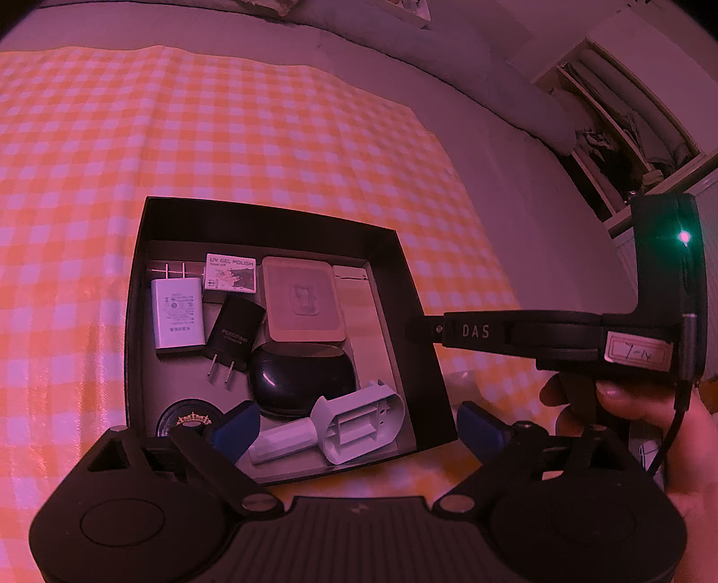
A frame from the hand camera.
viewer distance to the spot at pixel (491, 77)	86.9 centimetres.
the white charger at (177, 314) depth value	18.9 centimetres.
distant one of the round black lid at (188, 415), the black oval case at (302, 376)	The black oval case.
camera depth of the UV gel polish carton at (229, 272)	22.7 centimetres.
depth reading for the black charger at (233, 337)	20.9 centimetres.
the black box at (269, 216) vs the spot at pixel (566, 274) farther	The spot at pixel (566, 274).
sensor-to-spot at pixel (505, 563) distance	4.2 centimetres.
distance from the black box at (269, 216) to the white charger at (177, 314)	9.3 centimetres.
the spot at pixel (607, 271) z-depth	83.6 centimetres.
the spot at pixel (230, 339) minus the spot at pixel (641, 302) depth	10.0 centimetres.
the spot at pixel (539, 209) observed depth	72.9 centimetres.
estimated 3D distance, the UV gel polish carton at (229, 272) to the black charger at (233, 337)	5.0 centimetres.
